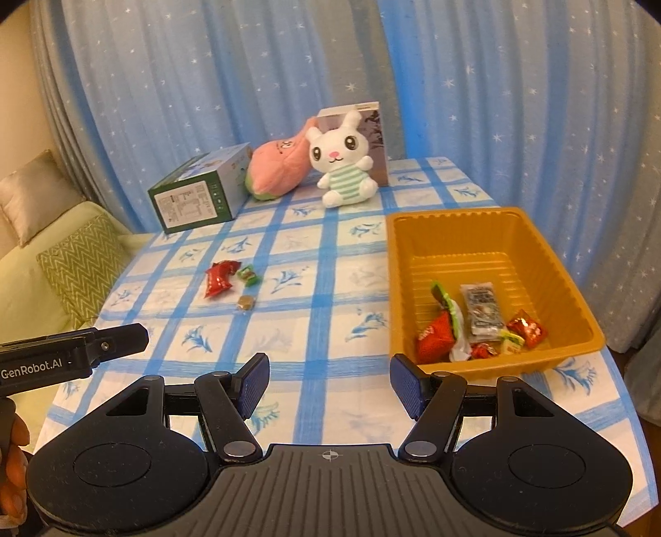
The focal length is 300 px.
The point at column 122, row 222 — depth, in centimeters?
Approximately 134.9 centimeters.

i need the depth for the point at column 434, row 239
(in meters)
Roughly 0.444 meters from the viewpoint.

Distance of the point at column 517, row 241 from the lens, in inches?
15.5 inches from the camera.

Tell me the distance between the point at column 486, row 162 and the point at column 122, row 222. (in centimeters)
Close to 165.2 centimeters.

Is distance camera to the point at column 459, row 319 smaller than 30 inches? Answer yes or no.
Yes.

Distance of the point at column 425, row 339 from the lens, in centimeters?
Somewhere near 29.5 centimeters.

